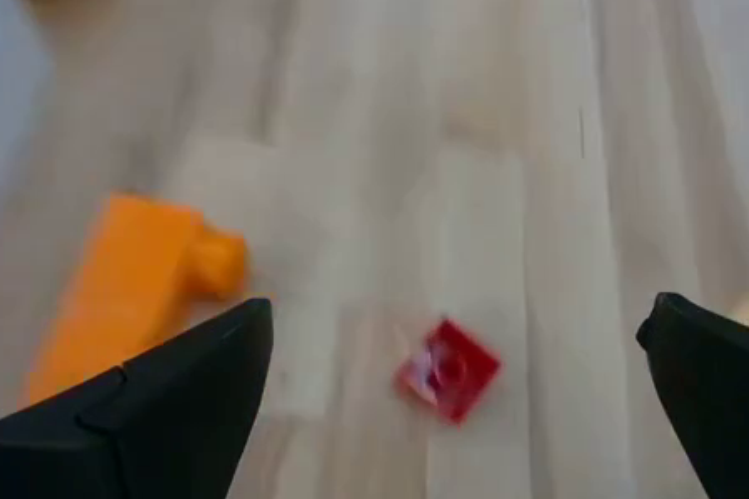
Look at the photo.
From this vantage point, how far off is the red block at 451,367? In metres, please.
0.22 metres
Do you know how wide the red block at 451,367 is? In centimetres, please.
3 centimetres
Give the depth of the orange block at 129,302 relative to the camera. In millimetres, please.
204 millimetres
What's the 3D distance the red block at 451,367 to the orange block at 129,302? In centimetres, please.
13 centimetres
